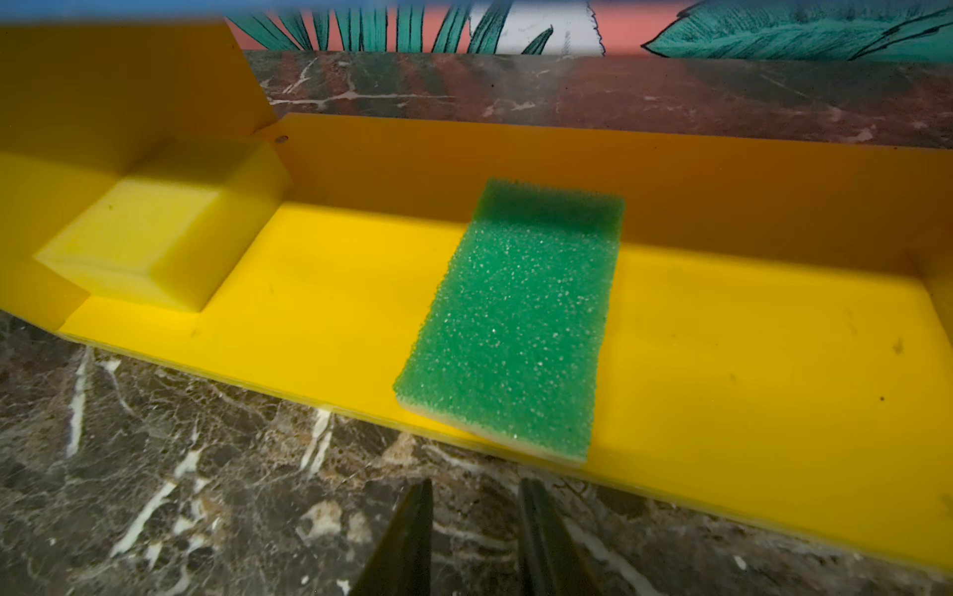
Does the green sponge near (498, 373) have a width larger than 5.1 inches? (yes/no) no
How far do you reckon the pale yellow sponge near (154, 247) is from the green sponge near (498, 373) (inches)? The pale yellow sponge near (154, 247) and the green sponge near (498, 373) sit about 6.6 inches from each other.
So how far away from us is the pale yellow sponge near (154, 247) in this picture (inches)? Looking through the camera, the pale yellow sponge near (154, 247) is about 6.0 inches away.
How far is the green sponge near (498, 373) from where the picture was taken (inches)? The depth of the green sponge near (498, 373) is 4.6 inches.
